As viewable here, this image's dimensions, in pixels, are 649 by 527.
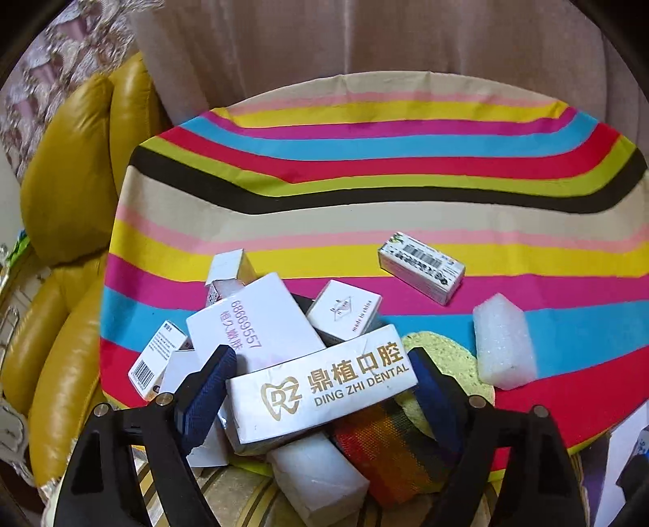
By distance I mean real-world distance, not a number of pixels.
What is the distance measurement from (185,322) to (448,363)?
0.251m

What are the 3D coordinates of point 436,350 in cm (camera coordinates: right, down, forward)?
(7.2, 4.4, 14.0)

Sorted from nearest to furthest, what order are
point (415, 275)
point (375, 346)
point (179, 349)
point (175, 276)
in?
point (375, 346) < point (179, 349) < point (415, 275) < point (175, 276)

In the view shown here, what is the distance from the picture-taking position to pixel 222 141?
1.318 ft

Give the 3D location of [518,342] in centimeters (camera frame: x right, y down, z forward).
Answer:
(13.2, 4.1, 12.4)

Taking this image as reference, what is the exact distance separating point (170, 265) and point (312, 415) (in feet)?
0.972

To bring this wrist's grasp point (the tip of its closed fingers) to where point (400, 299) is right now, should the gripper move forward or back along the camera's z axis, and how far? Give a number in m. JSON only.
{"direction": "forward", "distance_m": 0.077}

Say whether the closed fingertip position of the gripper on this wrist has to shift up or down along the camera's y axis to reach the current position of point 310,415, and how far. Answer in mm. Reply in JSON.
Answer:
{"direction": "down", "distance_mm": 18}

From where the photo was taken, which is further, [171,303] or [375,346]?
[171,303]

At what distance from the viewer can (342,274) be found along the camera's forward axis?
24.0 cm

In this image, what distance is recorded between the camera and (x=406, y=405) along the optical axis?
0.365 feet

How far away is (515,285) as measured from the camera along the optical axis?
0.185 meters

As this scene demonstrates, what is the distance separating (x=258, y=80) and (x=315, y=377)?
594mm

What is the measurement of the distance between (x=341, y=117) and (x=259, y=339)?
0.483 meters

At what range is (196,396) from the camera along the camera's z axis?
0.241 ft

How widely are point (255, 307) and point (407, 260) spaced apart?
13.0cm

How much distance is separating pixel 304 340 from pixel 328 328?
35 mm

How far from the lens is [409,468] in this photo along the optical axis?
9.7 centimetres

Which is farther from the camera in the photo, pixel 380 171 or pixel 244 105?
pixel 244 105

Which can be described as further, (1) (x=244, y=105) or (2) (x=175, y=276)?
(1) (x=244, y=105)

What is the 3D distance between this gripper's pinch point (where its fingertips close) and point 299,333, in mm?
13

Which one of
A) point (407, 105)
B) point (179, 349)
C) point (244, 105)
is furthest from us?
point (244, 105)

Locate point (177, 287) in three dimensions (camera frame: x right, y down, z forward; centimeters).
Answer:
(-18.2, 1.0, 28.0)

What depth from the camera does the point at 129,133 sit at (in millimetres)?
299

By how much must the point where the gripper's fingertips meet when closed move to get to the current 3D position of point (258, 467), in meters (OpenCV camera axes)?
(-0.042, 0.095, 0.003)

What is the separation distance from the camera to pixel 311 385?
0.093 metres

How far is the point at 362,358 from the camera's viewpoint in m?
0.097
